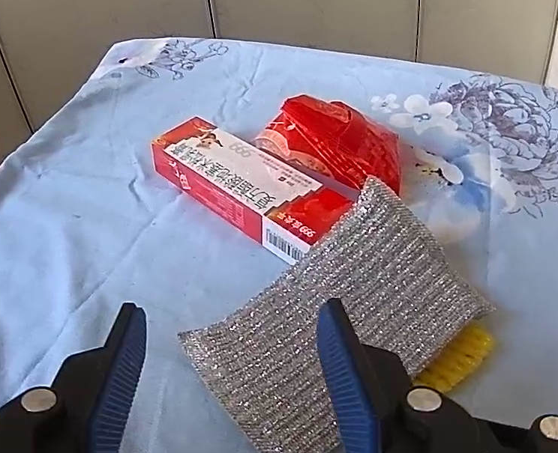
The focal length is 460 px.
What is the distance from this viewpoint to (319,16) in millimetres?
773

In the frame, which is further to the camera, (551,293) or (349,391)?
(551,293)

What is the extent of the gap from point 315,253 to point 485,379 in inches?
4.05

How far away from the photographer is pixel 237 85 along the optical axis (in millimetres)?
377

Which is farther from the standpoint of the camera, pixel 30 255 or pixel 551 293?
pixel 30 255

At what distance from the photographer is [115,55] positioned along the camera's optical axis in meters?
0.44

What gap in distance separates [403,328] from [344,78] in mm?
238

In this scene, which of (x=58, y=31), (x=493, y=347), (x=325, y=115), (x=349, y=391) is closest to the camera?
(x=349, y=391)

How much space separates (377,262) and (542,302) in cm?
9.9

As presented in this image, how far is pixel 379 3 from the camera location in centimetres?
77.1

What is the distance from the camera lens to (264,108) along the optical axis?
13.87 inches

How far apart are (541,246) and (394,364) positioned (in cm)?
19.9

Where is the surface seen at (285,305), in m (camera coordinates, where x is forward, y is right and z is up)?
(0.210, 0.003, -0.036)

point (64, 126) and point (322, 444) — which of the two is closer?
point (322, 444)

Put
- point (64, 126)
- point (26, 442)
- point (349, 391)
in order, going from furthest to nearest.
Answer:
point (64, 126) > point (349, 391) > point (26, 442)

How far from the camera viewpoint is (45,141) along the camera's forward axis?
0.33 metres

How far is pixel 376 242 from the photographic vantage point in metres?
0.21

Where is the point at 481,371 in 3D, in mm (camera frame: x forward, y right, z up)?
(195, 96, -69)

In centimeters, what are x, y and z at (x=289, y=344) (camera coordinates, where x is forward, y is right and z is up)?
(19.8, 0.5, -5.2)

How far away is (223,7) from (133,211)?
583 millimetres

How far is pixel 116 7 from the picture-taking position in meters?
0.69

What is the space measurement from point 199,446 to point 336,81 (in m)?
0.29

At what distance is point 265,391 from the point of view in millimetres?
190
